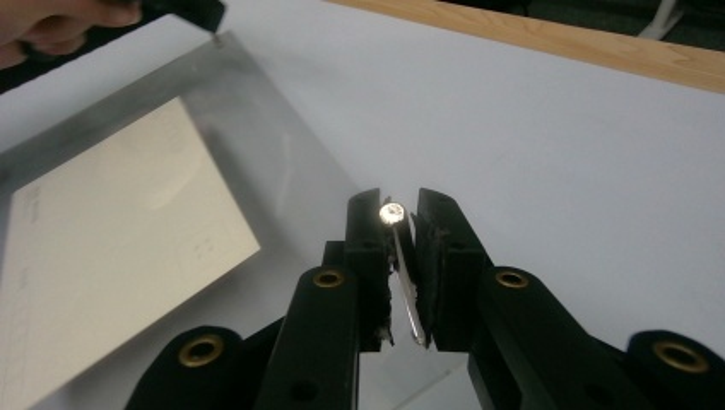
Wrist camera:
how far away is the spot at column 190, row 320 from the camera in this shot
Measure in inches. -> Looks like 8.0 in.
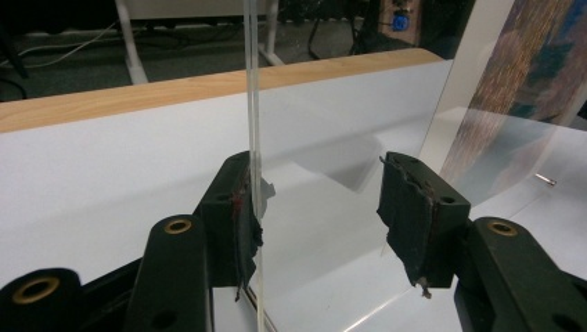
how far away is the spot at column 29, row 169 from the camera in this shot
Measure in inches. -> Looks like 9.3 in.
